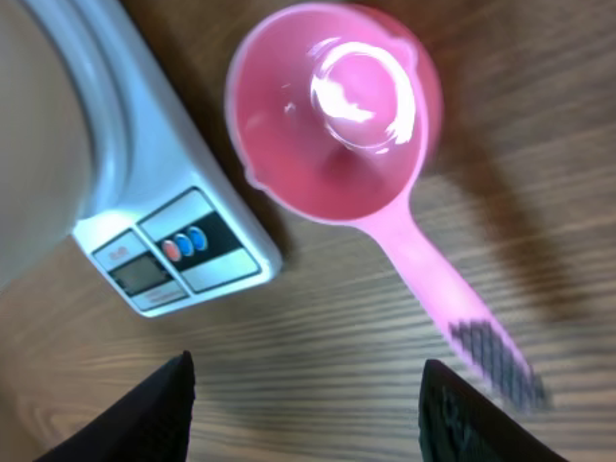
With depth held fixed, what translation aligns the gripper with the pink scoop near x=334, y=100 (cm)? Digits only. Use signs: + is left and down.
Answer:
[-1.0, -4.3]
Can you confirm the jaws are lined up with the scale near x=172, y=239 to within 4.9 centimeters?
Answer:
No.
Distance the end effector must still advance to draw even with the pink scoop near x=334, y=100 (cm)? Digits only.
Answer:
9.6
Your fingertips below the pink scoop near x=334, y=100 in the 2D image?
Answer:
Yes.
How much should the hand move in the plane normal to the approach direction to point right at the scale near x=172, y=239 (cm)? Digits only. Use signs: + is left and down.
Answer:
[7.6, 4.1]
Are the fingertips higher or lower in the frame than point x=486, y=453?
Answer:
Higher.
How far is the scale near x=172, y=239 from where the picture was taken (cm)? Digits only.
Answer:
24.4
